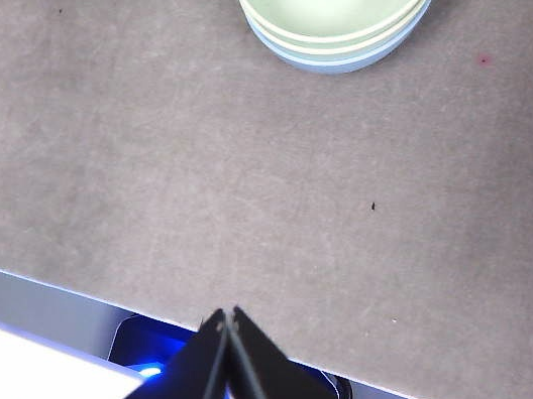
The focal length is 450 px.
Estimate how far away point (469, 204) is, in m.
0.330
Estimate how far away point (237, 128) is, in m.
0.382
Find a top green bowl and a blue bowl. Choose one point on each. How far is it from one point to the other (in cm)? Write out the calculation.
Top green bowl: at (325, 17), depth ≈ 37.1 cm
Blue bowl: at (360, 59), depth ≈ 30.8 cm
Gap in the image plane ≈ 5.9 cm
Depth gap = 37.1 - 30.8 = 6.3 cm
Distance = sqrt(gap in the image plane^2 + depth gap^2) = sqrt(5.9^2 + 6.3^2) = 8.6 cm
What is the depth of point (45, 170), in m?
0.425
